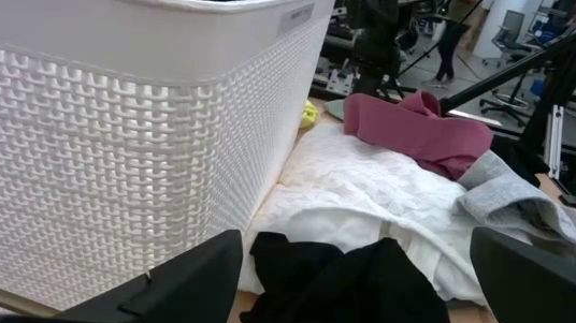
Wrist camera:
Counting pixel columns from the left edge, does the maroon cloth @ <403, 127> come after the middle column? Answer: yes
If a curtain were drawn across the photo starting from the right edge, would the light grey cloth @ <510, 207> be hidden before the centre is? Answer: yes
If the camera had to dodge the maroon cloth @ <403, 127>, which way should it dodge, left or right? Answer: left
Want the light grey cloth @ <510, 207> closer to the image centre? Push it from which side, left or right? Answer: right
